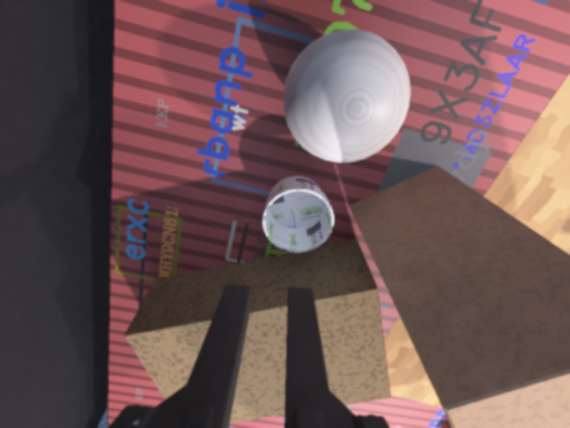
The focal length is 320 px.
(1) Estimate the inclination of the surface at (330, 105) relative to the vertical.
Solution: 67°
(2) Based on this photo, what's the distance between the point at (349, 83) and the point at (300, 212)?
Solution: 11.2 cm
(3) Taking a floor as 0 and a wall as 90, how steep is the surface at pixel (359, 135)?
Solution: 23°
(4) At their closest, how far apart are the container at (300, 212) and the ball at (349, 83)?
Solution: 2.2 cm
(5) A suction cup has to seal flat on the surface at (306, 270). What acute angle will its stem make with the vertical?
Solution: 90°
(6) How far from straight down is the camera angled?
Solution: 26°
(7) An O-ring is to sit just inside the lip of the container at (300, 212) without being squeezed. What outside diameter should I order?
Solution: 4.4 cm
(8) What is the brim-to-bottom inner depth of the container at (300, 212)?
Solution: 2.9 cm
